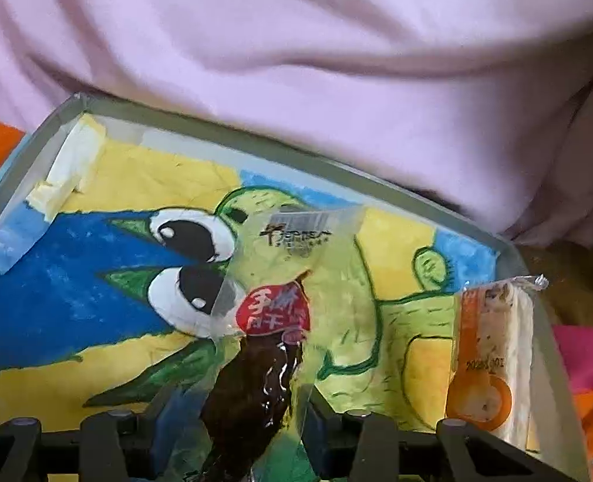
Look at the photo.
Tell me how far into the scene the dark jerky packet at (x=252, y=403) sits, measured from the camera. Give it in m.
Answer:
0.14 m.
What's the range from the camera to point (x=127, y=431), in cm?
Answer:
9 cm.
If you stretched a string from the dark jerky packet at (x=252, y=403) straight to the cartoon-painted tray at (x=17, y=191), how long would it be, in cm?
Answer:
16 cm.
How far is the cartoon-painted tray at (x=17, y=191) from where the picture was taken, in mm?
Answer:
187 mm.
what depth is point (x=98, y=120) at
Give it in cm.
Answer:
25 cm.
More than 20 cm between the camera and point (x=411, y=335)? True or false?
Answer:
True.
